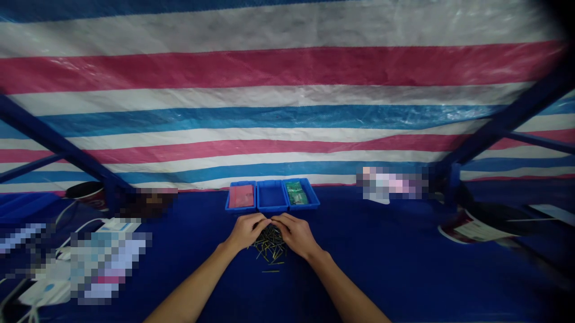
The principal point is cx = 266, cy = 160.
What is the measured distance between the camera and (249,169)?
0.530m

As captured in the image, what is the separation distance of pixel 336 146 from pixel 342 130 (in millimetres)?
71

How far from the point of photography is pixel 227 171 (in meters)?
0.530

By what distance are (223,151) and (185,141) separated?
0.119 meters

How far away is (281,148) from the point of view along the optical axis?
18.82 inches

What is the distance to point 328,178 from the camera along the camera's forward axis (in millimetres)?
557

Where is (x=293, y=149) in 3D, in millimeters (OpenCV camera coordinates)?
(92, -52, 481)

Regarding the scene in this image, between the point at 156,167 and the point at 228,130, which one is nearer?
the point at 228,130

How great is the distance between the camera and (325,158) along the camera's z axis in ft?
1.646

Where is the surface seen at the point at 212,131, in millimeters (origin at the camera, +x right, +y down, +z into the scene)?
(-165, -119, 428)

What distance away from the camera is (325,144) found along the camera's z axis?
1.416 feet

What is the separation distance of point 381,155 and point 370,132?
0.163 meters

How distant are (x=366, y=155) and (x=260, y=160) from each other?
1.220ft

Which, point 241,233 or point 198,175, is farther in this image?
point 198,175

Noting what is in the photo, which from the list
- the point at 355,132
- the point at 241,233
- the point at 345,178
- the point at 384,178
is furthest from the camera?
the point at 345,178

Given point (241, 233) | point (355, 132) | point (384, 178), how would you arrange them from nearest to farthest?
point (241, 233) < point (355, 132) < point (384, 178)

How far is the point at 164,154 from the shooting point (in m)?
0.453

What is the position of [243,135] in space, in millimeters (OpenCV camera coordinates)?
(-72, -105, 434)

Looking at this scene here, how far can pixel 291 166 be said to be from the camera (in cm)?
53.8

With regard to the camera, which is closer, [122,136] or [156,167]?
[122,136]

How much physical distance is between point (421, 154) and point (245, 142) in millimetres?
572

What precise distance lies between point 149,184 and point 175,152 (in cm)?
24.6

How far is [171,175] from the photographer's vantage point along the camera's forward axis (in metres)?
0.504
